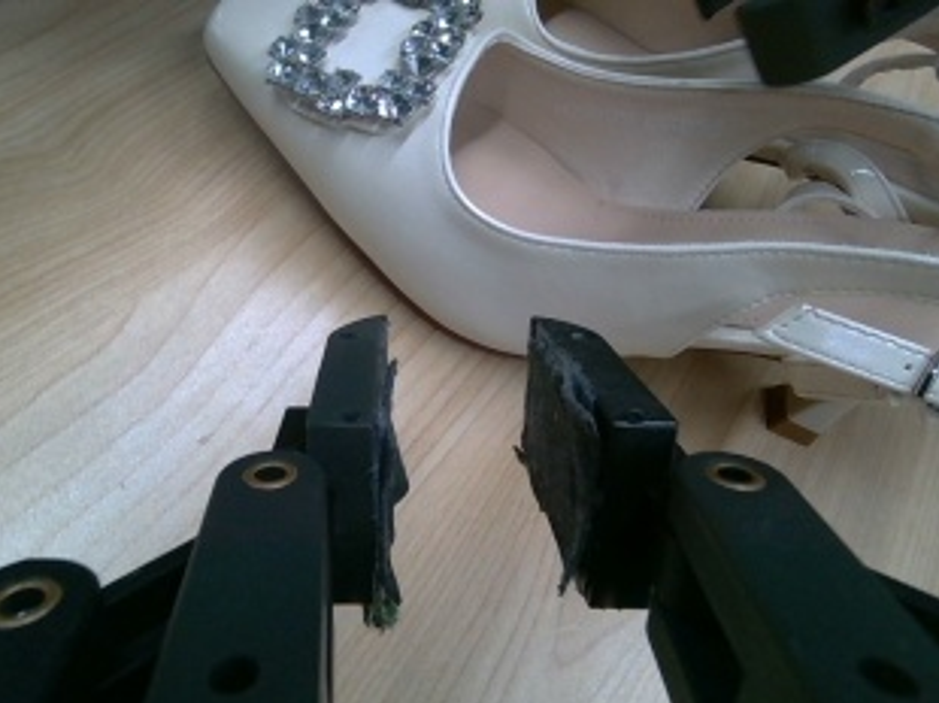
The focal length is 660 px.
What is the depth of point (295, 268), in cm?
17.6
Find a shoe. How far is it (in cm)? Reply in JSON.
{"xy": [519, 201], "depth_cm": 19.9}
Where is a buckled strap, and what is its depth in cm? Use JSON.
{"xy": [916, 371], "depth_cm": 13.2}
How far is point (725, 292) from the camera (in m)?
0.139
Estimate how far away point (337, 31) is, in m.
0.160
